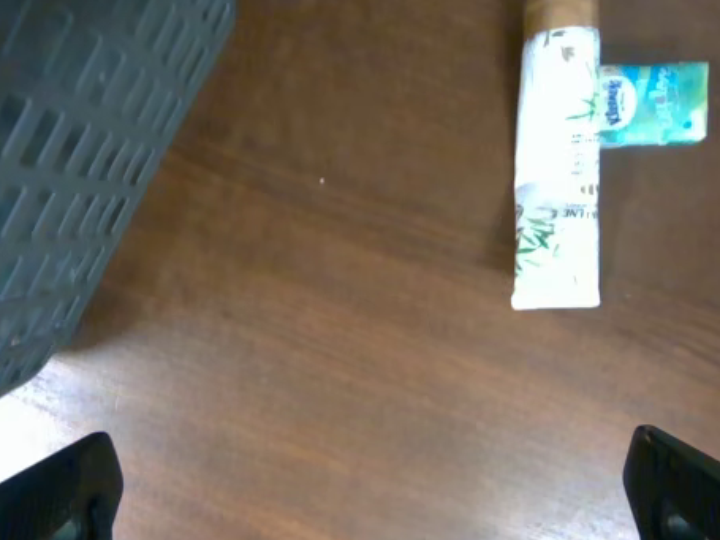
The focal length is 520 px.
(1) What lateral offset separates the teal packet from the gripper's fingertips?
Solution: Right by 0.185 m
(2) Vertically, in the tool's frame, how far is it from the tool tip's line to the dark grey lattice basket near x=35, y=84?
Solution: Up by 0.052 m
(3) Estimate the straight-line distance from the gripper tips to the tube.
Solution: 0.295 m
(4) in gripper-cam coordinates, is the teal packet an up move or a down move?
Solution: Up
(5) Right or left: which way to slide the gripper toward the dark grey lattice basket?
Solution: Left
(6) How far does the TCP still need to travel forward to reach the level of the dark grey lattice basket?
Solution: 0.141 m
